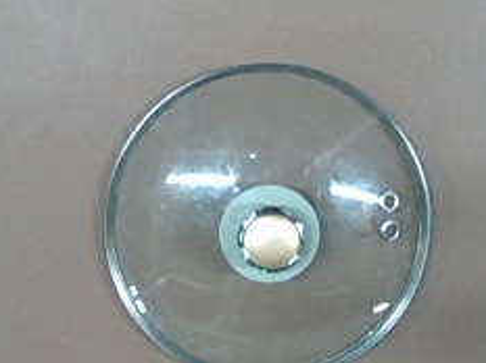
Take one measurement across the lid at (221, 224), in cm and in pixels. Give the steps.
Real span ≈ 24.2 cm
Endpoints: (105, 224), (430, 224)
Span in the image = 430 - 105 = 325 px
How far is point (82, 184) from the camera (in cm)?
60.6
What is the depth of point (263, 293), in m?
0.610
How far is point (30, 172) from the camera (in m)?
0.606
